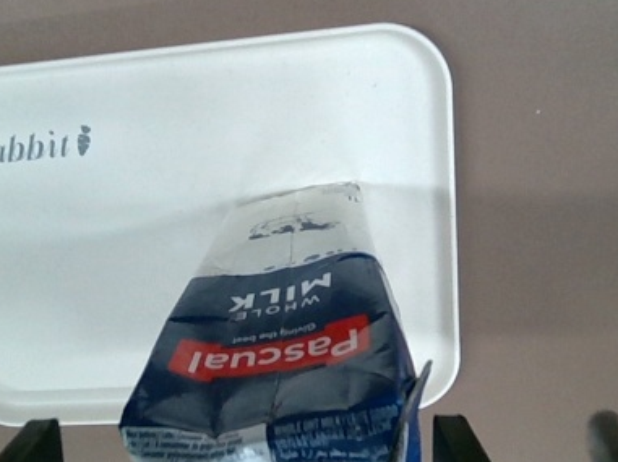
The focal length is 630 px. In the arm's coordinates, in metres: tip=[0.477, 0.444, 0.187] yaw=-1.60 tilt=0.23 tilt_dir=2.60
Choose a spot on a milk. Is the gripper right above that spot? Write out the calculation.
Milk: at (278, 381)
Going straight down, the gripper lands at: (248, 427)
Gap right in the image: about 0.008 m
Gap up in the image: about 0.013 m
Image right, in the arm's axes = (cos(yaw), sin(yaw)) = (cos(-1.60), sin(-1.60)) = (-0.029, -1.000)
Image up, in the arm's axes = (-sin(yaw), cos(yaw)) = (1.000, -0.029)
Move = gap right * image right + gap up * image up = 0.008 * (-0.029, -1.000) + 0.013 * (1.000, -0.029) = (0.013, -0.008) m
Target = tip + move = (0.477, 0.444) + (0.013, -0.008) = (0.490, 0.436) m
Length of the move = sqrt(0.013^2 + (-0.008)^2) = 0.015 m
Lined up (within 0.02 m)? 0.015 < 0.02, so yes
